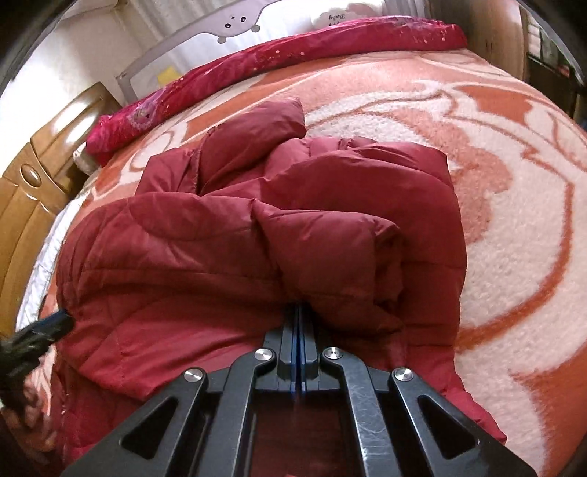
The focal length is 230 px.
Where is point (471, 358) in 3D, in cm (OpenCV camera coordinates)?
(10.4, 6.4, 9.4)

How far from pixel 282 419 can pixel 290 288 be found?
0.06m

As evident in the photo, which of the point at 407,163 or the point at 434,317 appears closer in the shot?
the point at 434,317

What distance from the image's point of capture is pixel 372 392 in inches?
2.25

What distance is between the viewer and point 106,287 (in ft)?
0.41

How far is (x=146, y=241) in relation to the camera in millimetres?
123

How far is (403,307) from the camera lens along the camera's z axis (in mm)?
100

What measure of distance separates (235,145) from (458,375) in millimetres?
262

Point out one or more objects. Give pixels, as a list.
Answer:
- rolled pink-red quilt (293, 47)
- orange-and-cream patterned blanket (514, 220)

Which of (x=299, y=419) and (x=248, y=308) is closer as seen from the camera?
(x=299, y=419)

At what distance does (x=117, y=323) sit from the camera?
0.12 metres

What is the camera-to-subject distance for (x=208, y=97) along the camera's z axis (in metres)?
0.62

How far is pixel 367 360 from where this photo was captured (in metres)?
0.10

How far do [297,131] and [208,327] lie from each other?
207mm

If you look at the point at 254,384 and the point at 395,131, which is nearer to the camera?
the point at 254,384

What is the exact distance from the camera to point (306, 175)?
0.12 meters

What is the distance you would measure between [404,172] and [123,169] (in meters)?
0.78

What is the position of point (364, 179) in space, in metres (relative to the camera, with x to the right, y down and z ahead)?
(0.034, -0.037, 0.108)
